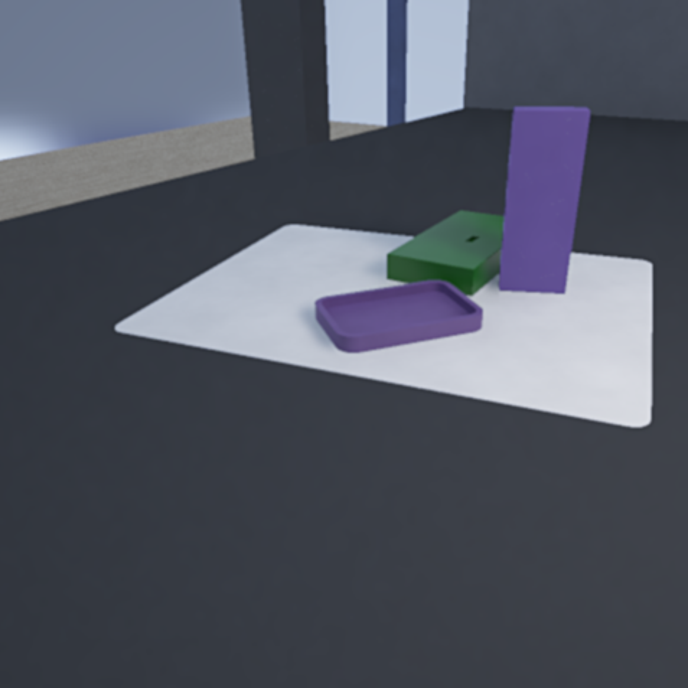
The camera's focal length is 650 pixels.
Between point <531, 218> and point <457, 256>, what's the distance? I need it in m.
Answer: Roughly 0.071 meters.
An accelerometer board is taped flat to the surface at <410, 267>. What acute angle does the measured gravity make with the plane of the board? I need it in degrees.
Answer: Roughly 0°.
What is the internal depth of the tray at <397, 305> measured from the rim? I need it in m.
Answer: Roughly 0.008 meters.
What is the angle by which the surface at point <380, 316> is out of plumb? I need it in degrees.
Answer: Roughly 90°.
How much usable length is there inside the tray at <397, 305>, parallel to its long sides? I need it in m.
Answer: Roughly 0.105 meters.
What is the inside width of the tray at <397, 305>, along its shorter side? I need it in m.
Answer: Roughly 0.069 meters.
